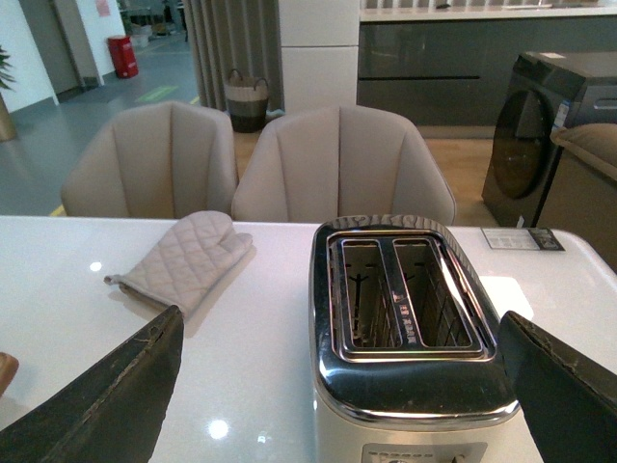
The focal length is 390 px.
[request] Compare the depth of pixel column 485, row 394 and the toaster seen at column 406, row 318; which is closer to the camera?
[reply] pixel column 485, row 394
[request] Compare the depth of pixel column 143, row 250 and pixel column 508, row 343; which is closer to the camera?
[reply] pixel column 508, row 343
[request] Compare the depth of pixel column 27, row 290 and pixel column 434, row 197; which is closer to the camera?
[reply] pixel column 27, row 290
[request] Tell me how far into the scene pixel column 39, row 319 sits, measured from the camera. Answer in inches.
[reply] 22.5
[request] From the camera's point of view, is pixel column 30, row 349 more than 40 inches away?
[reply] No
